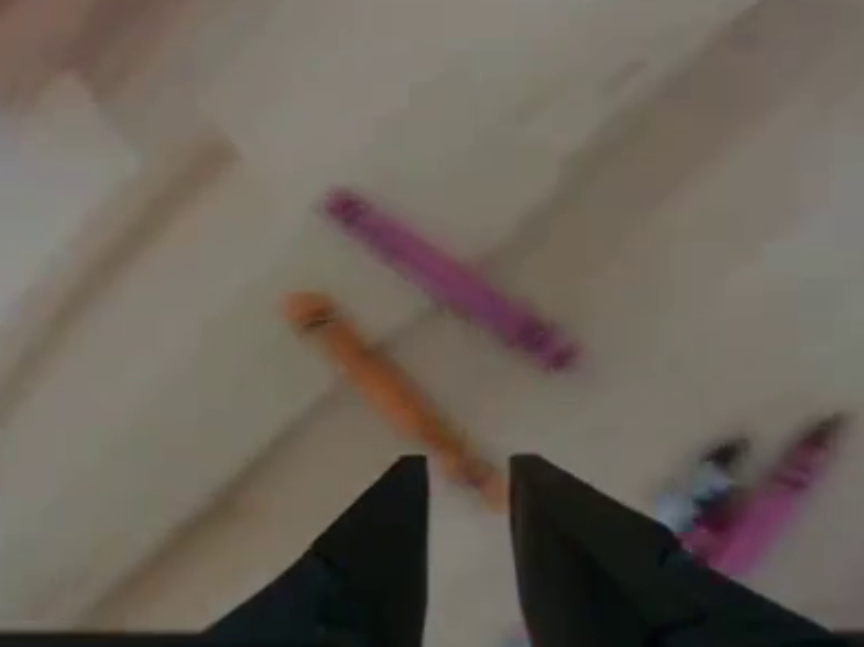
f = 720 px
Prompt: Identify whether the orange crayon at (378, 391) is left or right of the gripper in the image.
Response: left

Prompt: From the tips of the fingers, how far is it to the magenta crayon at (456, 283)?
Response: 0.093 meters

Prompt: Is the gripper going to be short of the orange crayon at (378, 391) even after moving 0.052 meters in the direction it points? Yes or no?
Response: yes

